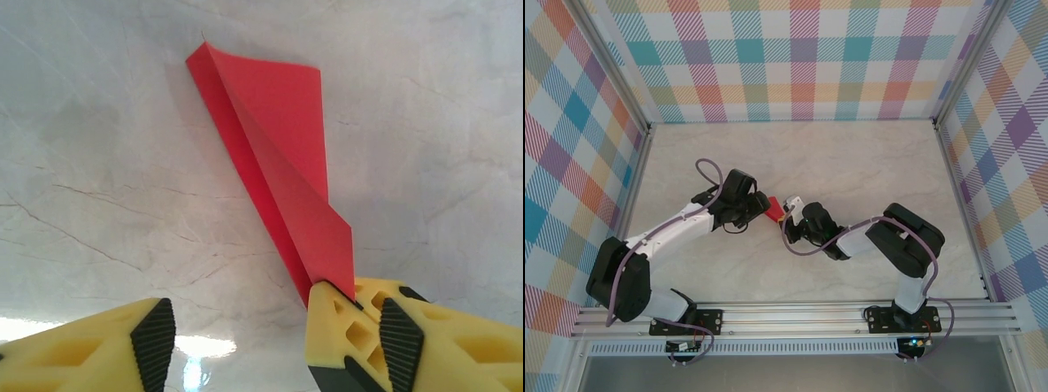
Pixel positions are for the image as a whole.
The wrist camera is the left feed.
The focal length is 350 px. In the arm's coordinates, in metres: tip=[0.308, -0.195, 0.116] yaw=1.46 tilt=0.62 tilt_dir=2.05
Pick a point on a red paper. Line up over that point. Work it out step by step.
Red paper: at (279, 148)
Going straight down, the gripper lands at: (177, 233)
Offset right in the image ≈ 0.055 m
Offset up in the image ≈ 0.042 m
Image right, in the arm's axes = (cos(yaw), sin(yaw)) = (cos(1.46), sin(1.46)) = (0.111, 0.994)
Image up, in the arm's axes = (-sin(yaw), cos(yaw)) = (-0.994, 0.111)
Move = offset right × image right + offset up × image up = 0.055 × (0.111, 0.994) + 0.042 × (-0.994, 0.111) = (-0.036, 0.059) m
Goal = tip + move = (0.308, -0.195) + (-0.036, 0.059) = (0.272, -0.136) m
Distance to move = √((-0.036)² + 0.059²) = 0.069 m
Already lined up (within 0.02 m)? 0.069 ≥ 0.02, so no
